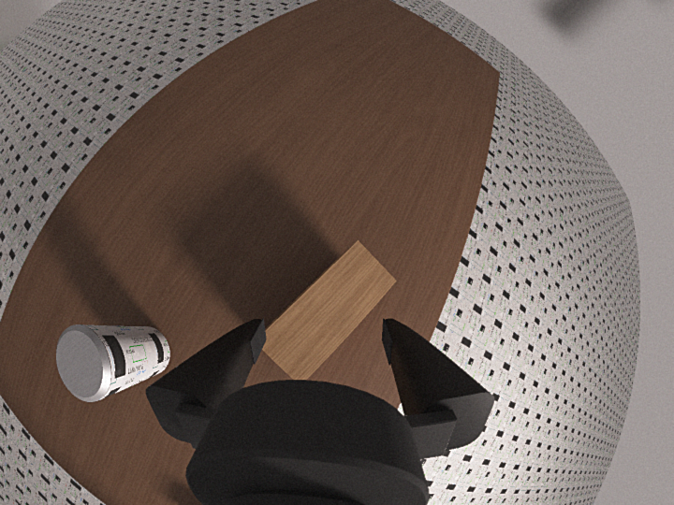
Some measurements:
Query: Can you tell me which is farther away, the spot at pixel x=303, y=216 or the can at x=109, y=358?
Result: the spot at pixel x=303, y=216
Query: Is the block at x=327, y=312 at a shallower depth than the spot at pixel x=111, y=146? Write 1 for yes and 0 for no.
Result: 1
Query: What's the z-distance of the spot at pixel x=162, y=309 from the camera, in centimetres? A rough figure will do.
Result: 25 centimeters
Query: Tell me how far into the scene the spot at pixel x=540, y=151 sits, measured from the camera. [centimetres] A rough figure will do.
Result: 182 centimeters
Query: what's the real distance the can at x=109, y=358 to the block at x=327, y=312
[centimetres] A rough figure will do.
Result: 17 centimeters
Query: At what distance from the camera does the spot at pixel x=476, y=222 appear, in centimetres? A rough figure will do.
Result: 132 centimeters
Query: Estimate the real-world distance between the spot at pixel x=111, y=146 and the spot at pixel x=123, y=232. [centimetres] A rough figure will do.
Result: 14 centimeters
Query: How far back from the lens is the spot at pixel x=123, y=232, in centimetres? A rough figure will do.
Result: 25 centimeters
